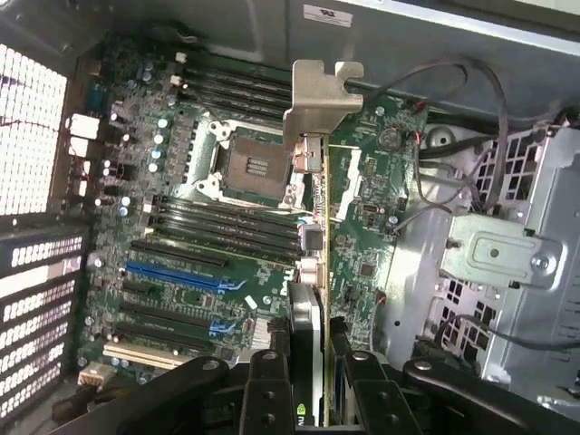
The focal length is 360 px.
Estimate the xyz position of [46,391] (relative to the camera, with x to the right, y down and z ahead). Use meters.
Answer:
(-0.219, 0.154, 0.319)

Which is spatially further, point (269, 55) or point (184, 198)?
point (184, 198)

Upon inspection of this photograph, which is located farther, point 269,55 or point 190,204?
point 190,204

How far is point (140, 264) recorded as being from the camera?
0.34 meters

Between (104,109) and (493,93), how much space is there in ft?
1.08

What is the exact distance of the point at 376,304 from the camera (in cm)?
33.5

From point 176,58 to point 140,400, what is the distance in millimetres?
313

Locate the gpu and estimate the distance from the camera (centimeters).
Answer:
[314, 239], 15.0 centimeters

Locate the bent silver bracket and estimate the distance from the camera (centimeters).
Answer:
(319, 94), 12.1 centimeters

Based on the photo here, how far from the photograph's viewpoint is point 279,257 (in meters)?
0.33

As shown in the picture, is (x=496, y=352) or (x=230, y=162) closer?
(x=496, y=352)

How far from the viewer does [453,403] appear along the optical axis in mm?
89

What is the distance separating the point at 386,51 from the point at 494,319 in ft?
0.70

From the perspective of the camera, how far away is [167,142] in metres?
0.33

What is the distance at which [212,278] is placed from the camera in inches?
13.32

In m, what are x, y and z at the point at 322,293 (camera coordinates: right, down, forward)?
(0.013, 0.029, 0.146)

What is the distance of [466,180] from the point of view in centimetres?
32.4

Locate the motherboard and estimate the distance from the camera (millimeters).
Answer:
(227, 227), 334 millimeters

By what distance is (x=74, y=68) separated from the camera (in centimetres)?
29.5

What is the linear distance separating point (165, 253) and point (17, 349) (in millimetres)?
131
